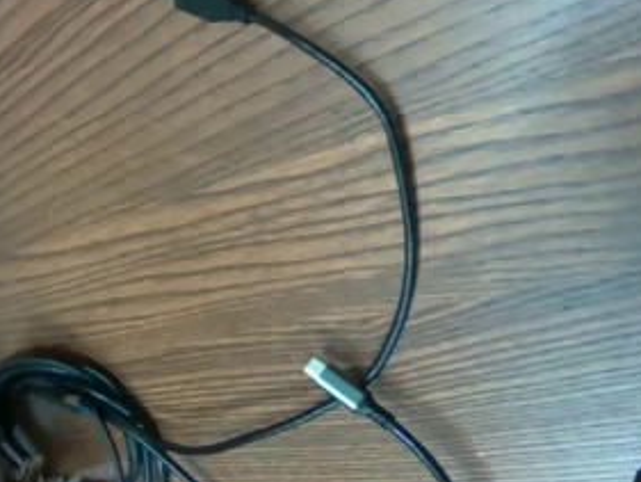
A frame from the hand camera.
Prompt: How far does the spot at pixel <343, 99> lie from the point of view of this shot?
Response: about 28.2 cm

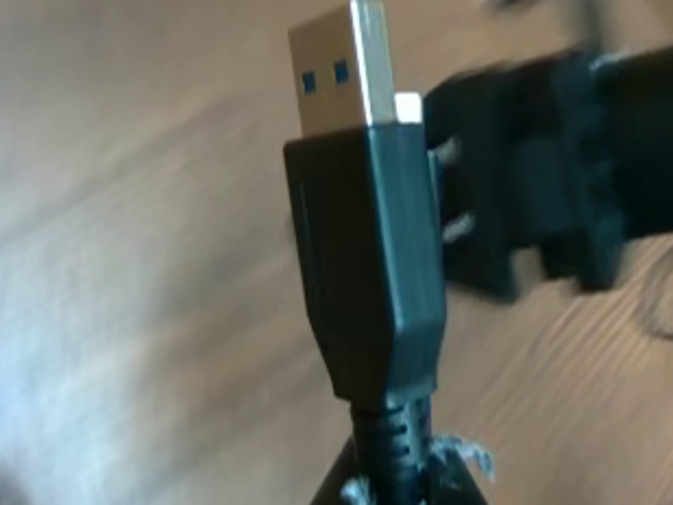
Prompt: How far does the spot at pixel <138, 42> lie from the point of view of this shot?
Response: about 50.2 cm

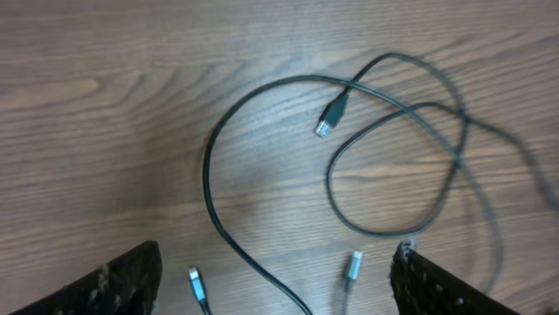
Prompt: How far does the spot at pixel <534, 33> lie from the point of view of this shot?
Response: about 31.0 cm

